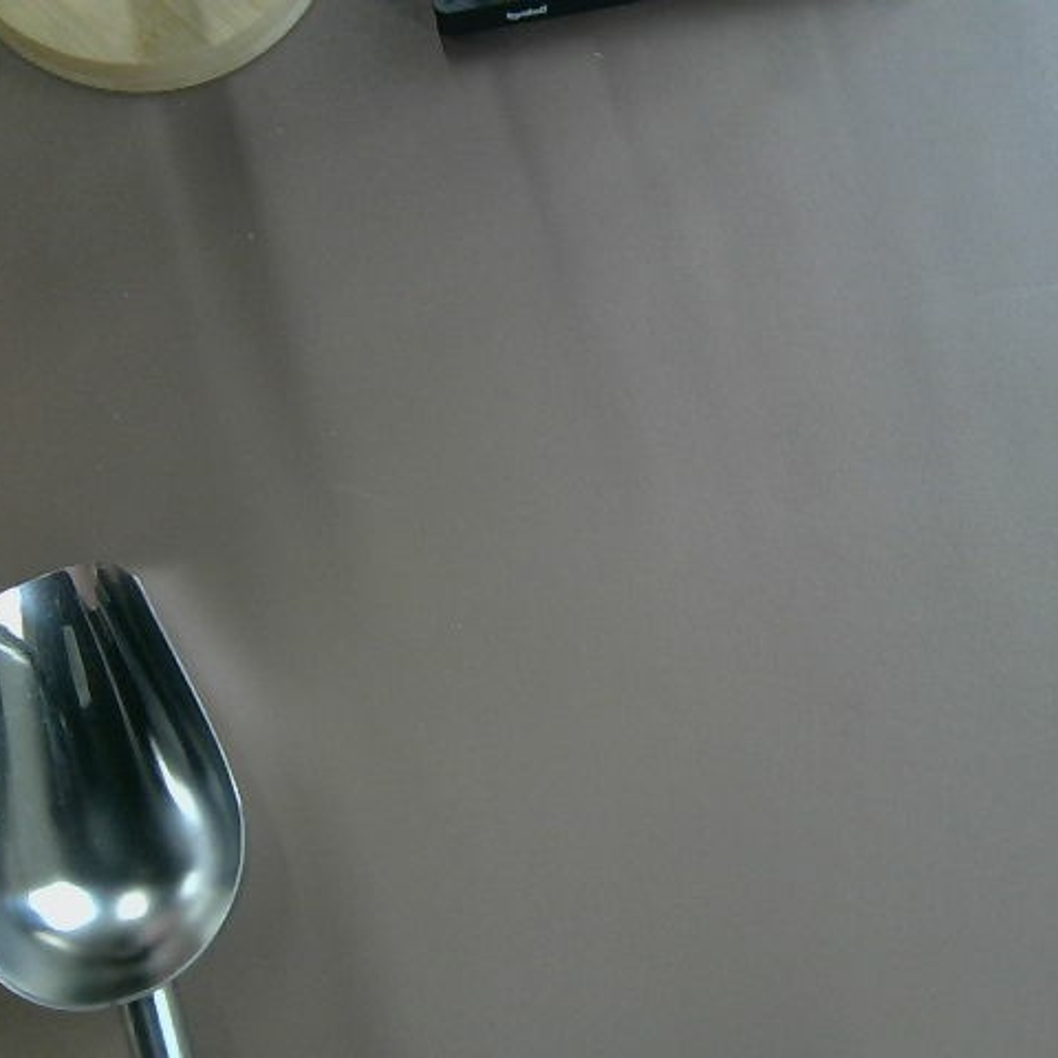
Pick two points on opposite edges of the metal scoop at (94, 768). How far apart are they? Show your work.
Physical size ≈ 14.7 cm
Edge pixels: (94, 567), (94, 1008)
Apparent size = 1008 − 567 = 441 px
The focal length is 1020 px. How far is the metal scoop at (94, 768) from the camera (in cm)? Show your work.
Depth = focal length × physical size ÷ apparent size = 1020 × 14.7 ÷ 441 = 34.0 cm
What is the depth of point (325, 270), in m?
0.383
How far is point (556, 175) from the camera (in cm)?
38.7
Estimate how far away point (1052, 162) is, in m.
0.396
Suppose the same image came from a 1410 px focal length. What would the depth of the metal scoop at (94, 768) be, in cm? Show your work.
Depth = focal length × physical size ÷ apparent size = 1410 × 14.7 ÷ 441 = 47.0 cm
